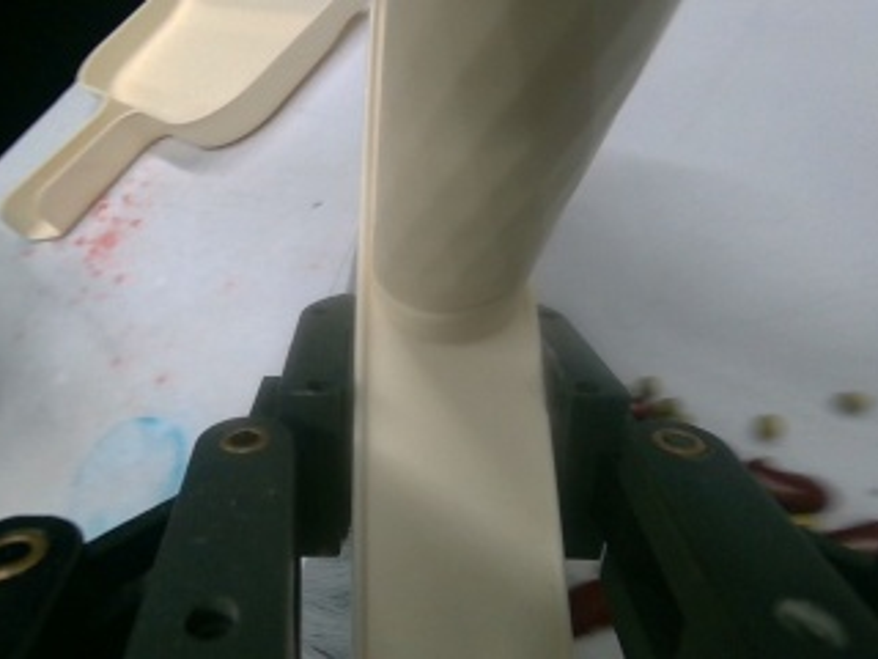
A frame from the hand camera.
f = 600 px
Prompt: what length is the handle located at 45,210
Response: about 85 millimetres

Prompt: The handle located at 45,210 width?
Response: about 28 millimetres

